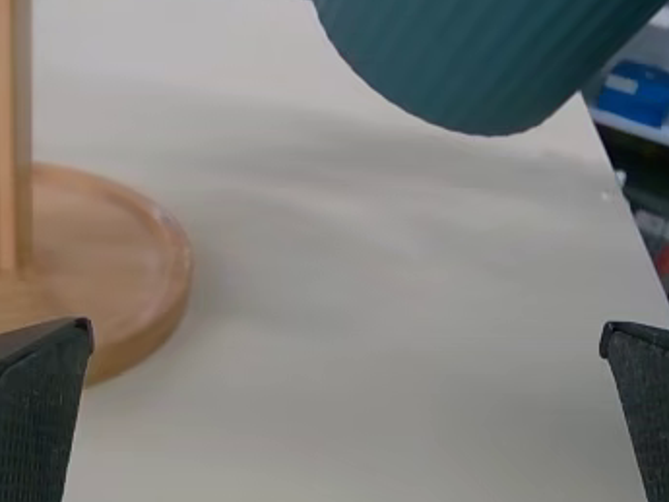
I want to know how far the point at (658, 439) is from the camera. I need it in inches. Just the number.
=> 3.6
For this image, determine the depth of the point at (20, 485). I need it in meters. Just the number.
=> 0.075
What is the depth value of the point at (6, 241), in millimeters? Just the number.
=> 252
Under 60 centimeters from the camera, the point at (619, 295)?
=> Yep
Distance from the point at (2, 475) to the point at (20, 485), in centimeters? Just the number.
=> 0.5
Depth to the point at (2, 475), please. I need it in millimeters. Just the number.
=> 70
